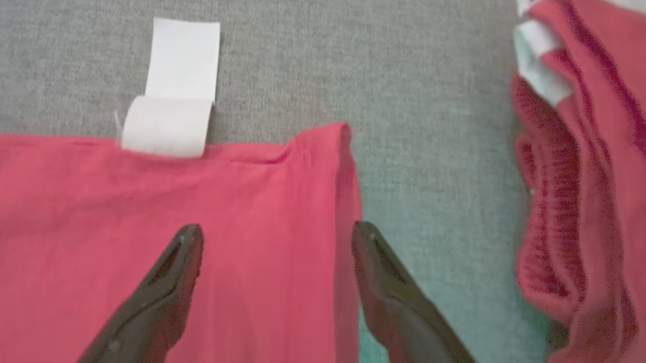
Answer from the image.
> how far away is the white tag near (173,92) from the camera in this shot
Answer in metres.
0.129
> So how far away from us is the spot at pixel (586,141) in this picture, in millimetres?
102
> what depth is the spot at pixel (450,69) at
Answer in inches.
6.1
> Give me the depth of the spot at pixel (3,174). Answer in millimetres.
109
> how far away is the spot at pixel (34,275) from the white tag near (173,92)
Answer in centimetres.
7.7
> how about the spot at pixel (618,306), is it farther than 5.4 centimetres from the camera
yep
